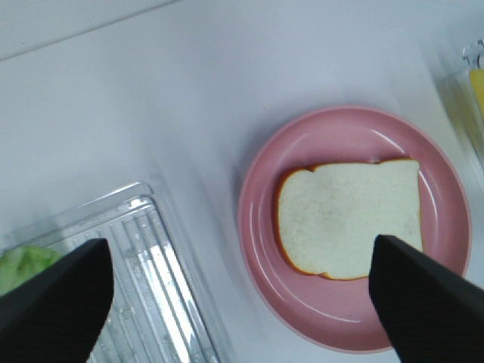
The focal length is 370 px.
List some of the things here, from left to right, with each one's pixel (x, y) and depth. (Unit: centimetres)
green lettuce: [18, 265]; 28.1 cm
clear plastic container: [159, 312]; 32.7 cm
white bread slice: [330, 217]; 31.1 cm
pink plate: [335, 314]; 33.3 cm

